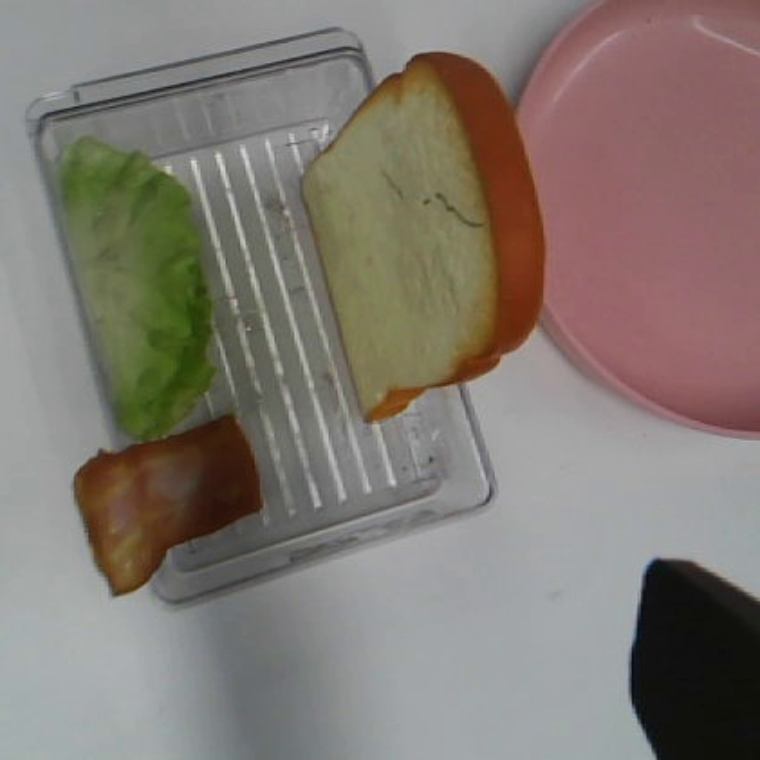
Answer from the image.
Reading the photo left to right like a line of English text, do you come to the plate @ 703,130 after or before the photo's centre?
after
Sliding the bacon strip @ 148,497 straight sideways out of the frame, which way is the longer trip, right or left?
right
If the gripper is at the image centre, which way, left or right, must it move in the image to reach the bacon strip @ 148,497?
left
